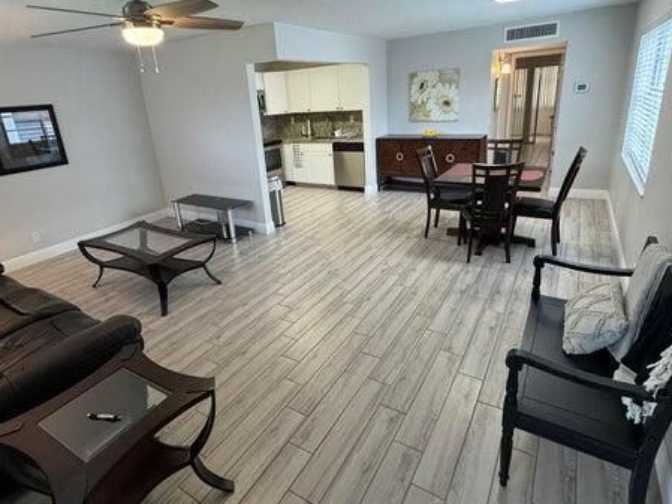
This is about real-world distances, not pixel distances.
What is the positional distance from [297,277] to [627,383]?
266cm

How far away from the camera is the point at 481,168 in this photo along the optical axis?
132 inches

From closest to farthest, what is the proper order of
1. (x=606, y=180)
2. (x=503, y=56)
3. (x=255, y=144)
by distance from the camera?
(x=255, y=144) < (x=606, y=180) < (x=503, y=56)

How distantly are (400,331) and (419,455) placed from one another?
0.97 m

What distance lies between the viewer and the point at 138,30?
2010mm

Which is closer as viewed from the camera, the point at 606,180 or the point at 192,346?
the point at 192,346

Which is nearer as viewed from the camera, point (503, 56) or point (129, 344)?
point (129, 344)

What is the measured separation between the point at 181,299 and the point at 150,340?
583mm

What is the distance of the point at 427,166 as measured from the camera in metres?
4.02

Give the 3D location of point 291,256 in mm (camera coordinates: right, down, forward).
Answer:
(-494, 26, 4078)

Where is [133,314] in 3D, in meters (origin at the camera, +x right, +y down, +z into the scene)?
(-1.66, 0.50, 3.10)

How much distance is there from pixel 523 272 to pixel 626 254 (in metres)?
0.83

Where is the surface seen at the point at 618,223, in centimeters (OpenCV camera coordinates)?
(287, -31, 396)

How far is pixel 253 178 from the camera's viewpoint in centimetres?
454

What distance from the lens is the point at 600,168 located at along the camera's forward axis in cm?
506

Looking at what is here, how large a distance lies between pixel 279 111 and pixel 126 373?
5.68m

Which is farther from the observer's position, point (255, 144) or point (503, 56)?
point (503, 56)

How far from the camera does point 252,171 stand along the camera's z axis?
177 inches

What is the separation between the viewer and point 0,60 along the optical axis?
3622 millimetres

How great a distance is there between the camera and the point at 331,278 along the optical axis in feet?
11.7

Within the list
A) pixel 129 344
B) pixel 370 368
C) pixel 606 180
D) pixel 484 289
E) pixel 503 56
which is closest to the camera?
pixel 129 344

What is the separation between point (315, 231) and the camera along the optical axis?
4787mm

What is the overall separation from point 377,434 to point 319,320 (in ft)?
3.53
